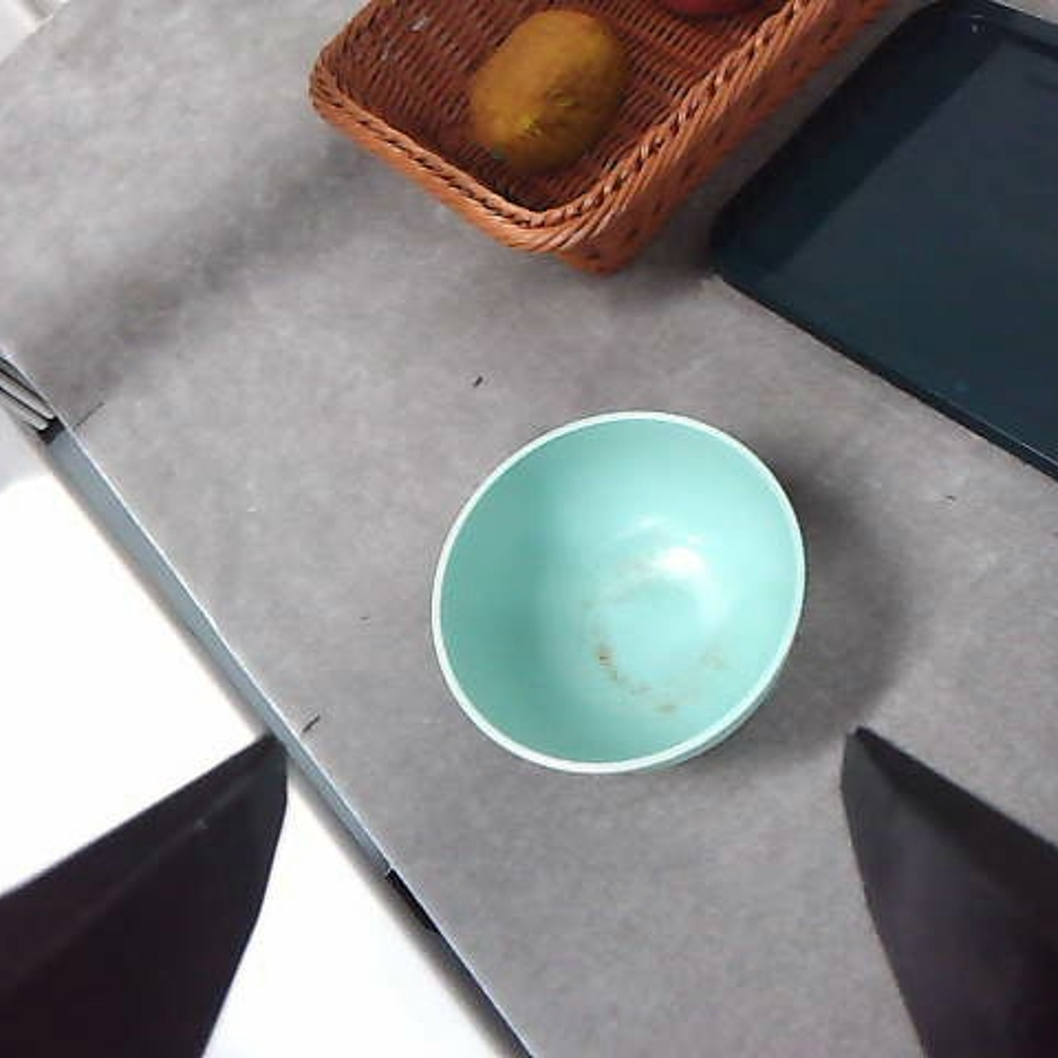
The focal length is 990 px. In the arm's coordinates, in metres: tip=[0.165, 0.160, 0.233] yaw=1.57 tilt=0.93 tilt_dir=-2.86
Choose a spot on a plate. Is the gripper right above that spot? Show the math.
Plate: at (1010, 241)
Spot straight below the gripper: (805, 956)
Error right in the picture ≈ 0.103 m
Error up in the picture ≈ 0.240 m
Picture right, in the arm's axes = (cos(yaw), sin(yaw)) = (cos(1.57), sin(1.57)) = (0.001, 1.000)
Picture up, in the arm's axes = (-sin(yaw), cos(yaw)) = (-1.000, 0.001)
Move = error right × picture right + error up × picture up = 0.103 × (0.001, 1.000) + 0.240 × (-1.000, 0.001) = (-0.240, 0.103) m
Target = tip + move = (0.165, 0.160) + (-0.240, 0.103) = (-0.075, 0.263) m
Length of the move = √((-0.240)² + 0.103²) = 0.261 m
Lined up (within 0.02 m)? 0.261 ≥ 0.02, so no
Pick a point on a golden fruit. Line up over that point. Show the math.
Golden fruit: at (549, 87)
Spot straight below the gripper: (805, 956)
Error right in the picture ≈ -0.060 m
Error up in the picture ≈ 0.330 m
Picture right, in the arm's axes = (cos(yaw), sin(yaw)) = (cos(1.57), sin(1.57)) = (0.001, 1.000)
Picture up, in the arm's axes = (-sin(yaw), cos(yaw)) = (-1.000, 0.001)
Move = error right × picture right + error up × picture up = -0.060 × (0.001, 1.000) + 0.330 × (-1.000, 0.001) = (-0.330, -0.060) m
Target = tip + move = (0.165, 0.160) + (-0.330, -0.060) = (-0.165, 0.100) m
Length of the move = √((-0.330)² + (-0.060)²) = 0.335 m
Lined up before moving (within 0.02 m)? 0.335 ≥ 0.02, so no
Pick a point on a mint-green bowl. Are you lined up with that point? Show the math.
Mint-green bowl: at (620, 589)
Spot straight below the gripper: (805, 956)
Error right in the picture ≈ -0.051 m
Error up in the picture ≈ 0.123 m
Picture right, in the arm's axes = (cos(yaw), sin(yaw)) = (cos(1.57), sin(1.57)) = (0.001, 1.000)
Picture up, in the arm's axes = (-sin(yaw), cos(yaw)) = (-1.000, 0.001)
Move = error right × picture right + error up × picture up = -0.051 × (0.001, 1.000) + 0.123 × (-1.000, 0.001) = (-0.123, -0.051) m
Target = tip + move = (0.165, 0.160) + (-0.123, -0.051) = (0.042, 0.109) m
Length of the move = √((-0.123)² + (-0.051)²) = 0.133 m
Lined up (within 0.02 m)? 0.133 ≥ 0.02, so no
